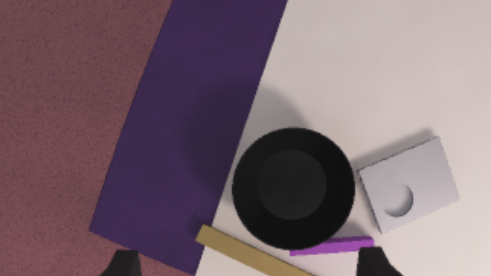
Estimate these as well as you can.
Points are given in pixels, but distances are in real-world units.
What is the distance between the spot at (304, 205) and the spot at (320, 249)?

4 cm

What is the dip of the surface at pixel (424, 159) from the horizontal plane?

0°

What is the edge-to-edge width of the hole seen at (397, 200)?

3 cm

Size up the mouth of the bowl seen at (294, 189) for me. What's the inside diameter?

10 cm

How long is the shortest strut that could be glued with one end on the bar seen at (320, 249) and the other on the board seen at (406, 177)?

1 cm

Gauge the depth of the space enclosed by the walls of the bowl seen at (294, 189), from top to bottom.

4 cm

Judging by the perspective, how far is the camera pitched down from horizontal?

87°

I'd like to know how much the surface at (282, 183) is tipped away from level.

0°

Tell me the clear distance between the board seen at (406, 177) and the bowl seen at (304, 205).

2 cm

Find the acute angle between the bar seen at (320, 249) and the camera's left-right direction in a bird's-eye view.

4°

